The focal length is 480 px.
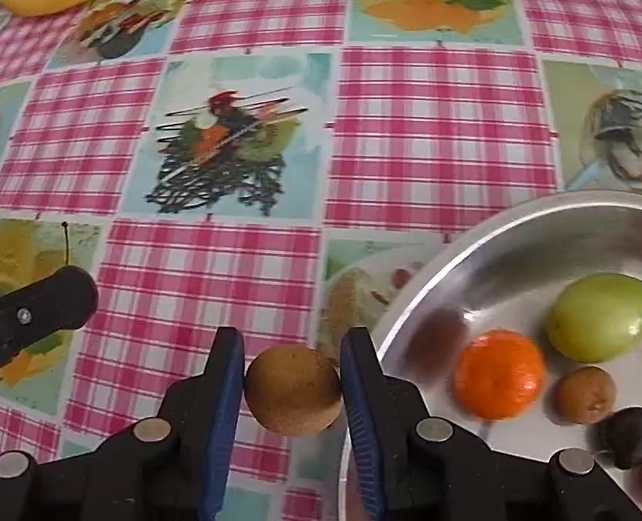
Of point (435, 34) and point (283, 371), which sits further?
point (435, 34)

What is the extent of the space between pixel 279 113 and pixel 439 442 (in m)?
0.227

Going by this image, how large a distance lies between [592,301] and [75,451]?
255 millimetres

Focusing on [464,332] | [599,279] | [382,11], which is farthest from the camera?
[382,11]

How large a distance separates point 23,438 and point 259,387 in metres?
0.191

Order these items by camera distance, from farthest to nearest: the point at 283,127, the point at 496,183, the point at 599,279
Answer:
the point at 283,127, the point at 496,183, the point at 599,279

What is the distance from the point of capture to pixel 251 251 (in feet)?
0.784

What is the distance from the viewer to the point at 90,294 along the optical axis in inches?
6.65

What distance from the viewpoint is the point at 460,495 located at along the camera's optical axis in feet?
0.223

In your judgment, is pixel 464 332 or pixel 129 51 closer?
pixel 464 332

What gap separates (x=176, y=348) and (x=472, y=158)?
0.182 metres

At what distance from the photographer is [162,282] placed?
0.786 ft

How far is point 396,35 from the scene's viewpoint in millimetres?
276

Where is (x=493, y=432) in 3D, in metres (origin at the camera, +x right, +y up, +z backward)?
(0.077, -0.077, -0.190)

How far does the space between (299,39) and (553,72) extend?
0.165 metres

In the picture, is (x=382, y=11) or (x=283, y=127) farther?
(x=382, y=11)

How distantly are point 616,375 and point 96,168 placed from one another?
318mm

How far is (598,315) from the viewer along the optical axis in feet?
0.557

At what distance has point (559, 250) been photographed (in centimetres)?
20.0

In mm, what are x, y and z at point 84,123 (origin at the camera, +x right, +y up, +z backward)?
(-165, 94, -291)

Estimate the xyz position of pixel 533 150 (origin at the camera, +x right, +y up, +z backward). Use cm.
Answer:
(11.8, 5.8, -23.6)

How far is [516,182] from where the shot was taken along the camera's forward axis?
0.232 metres

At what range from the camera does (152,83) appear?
0.961 feet
